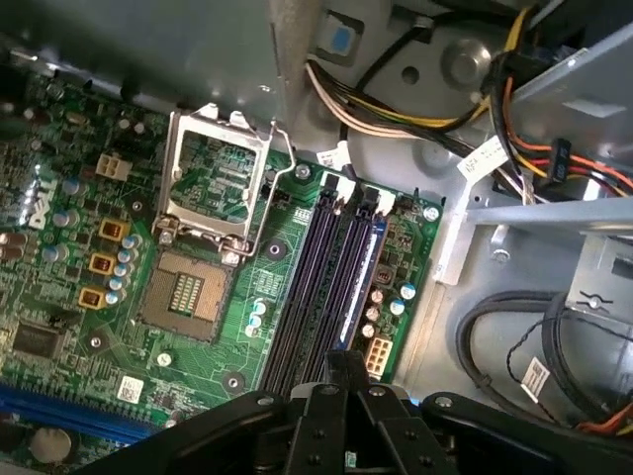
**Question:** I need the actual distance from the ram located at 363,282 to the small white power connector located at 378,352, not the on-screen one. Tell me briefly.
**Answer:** Roughly 1.5 in in a straight line.

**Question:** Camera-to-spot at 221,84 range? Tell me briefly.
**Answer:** It's about 5.8 in away.

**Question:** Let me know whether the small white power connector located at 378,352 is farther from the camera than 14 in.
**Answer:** No.

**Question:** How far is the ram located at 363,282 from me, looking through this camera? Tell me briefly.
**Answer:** 7.8 in from the camera.

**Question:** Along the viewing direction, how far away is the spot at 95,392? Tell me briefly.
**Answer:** Estimated at 8.1 in.

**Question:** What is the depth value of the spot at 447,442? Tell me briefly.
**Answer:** Around 4.0 in.

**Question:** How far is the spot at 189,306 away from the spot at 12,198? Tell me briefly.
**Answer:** ~4.2 in

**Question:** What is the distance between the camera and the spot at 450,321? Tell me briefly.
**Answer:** Its depth is about 9.0 in.

